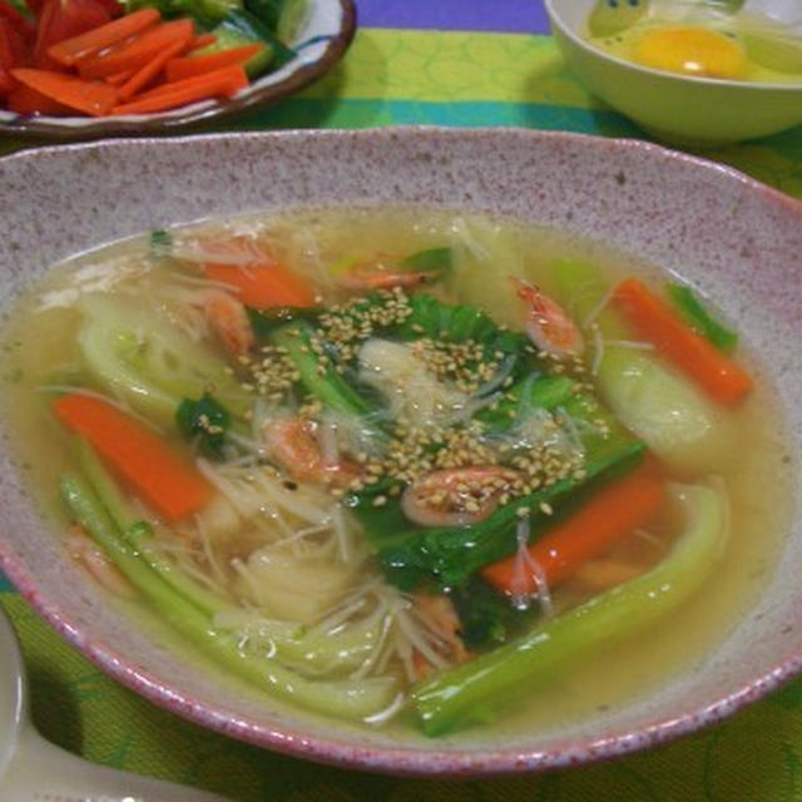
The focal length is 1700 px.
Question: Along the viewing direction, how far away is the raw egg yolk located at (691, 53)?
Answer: 626 millimeters.

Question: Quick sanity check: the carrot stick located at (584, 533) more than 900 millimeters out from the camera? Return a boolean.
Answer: False

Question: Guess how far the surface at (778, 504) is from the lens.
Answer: 451 millimeters.

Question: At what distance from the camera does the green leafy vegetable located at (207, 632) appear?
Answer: 399 millimeters.

